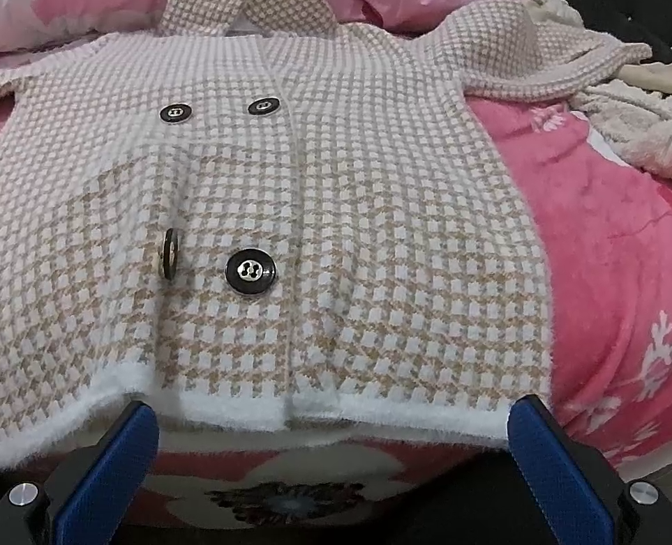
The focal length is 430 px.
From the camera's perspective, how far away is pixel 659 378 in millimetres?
249

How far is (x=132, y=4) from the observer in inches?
19.42

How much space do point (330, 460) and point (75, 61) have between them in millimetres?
508

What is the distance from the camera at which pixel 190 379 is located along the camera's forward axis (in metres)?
0.20

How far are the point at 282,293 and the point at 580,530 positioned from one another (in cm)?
18.8

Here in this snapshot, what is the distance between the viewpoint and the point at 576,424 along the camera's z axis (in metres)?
0.25

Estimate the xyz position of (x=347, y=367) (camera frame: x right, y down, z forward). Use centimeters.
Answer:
(0.6, 5.0, 22.3)

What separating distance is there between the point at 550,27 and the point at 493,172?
451mm

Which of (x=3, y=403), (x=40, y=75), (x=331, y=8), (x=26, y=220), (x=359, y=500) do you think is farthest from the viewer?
(x=331, y=8)

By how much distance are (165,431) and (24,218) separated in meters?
0.18

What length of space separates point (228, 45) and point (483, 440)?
19.64 inches

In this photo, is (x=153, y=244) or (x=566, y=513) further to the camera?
(x=153, y=244)

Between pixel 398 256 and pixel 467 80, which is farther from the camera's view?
pixel 467 80

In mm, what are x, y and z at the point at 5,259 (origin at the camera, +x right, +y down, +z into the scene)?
(-215, -10, 221)

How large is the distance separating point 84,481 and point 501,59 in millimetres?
572

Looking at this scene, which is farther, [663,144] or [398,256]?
[663,144]

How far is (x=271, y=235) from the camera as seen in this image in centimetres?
24.9

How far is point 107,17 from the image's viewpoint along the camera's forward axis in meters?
0.51

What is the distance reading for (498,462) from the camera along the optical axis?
0.25 metres

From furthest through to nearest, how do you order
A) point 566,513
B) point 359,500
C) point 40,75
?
point 40,75
point 359,500
point 566,513

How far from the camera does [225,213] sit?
256 millimetres

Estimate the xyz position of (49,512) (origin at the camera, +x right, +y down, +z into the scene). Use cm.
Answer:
(-5.5, 4.6, 6.0)

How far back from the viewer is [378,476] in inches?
10.54
